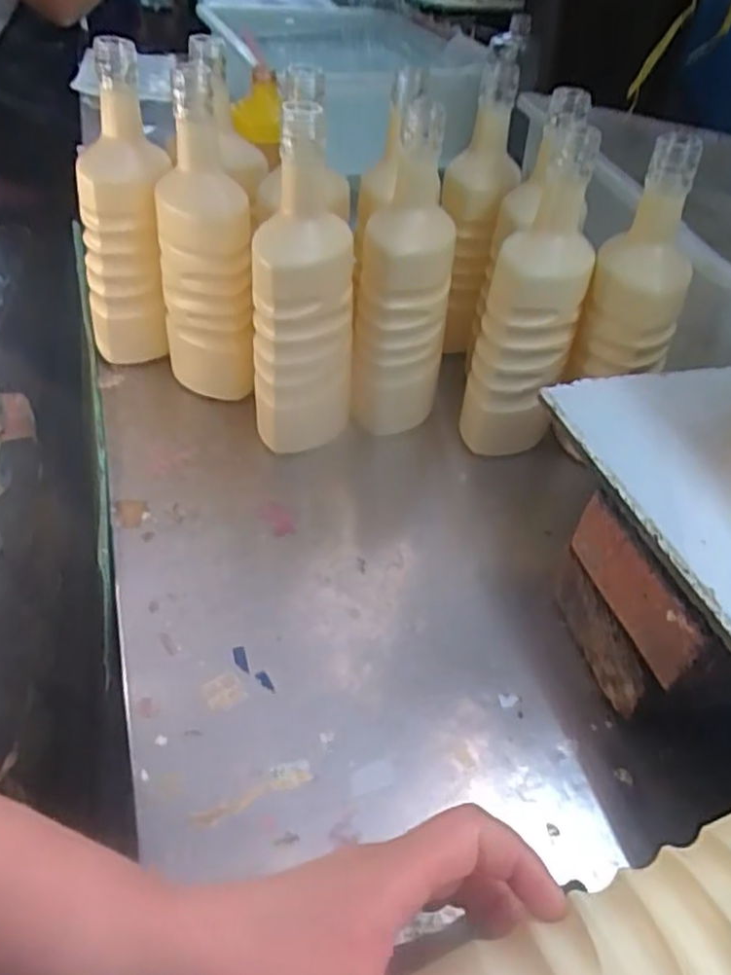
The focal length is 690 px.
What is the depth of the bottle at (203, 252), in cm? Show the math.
Endpoints: (198, 62), (207, 398)
Physical span ≈ 26.7 cm
Apparent span = sqrt((207 - 198)^2 + (398 - 62)^2) = 336 px
Depth = focal length * physical span / apparent span = 690 * 26.7 / 336 = 54.8 cm
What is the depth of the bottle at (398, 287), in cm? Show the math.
Endpoints: (426, 98), (384, 436)
Physical span ≈ 27.4 cm
Apparent span = sqrt((426 - 384)^2 + (436 - 98)^2) = 341 px
Depth = focal length * physical span / apparent span = 690 * 27.4 / 341 = 55.4 cm
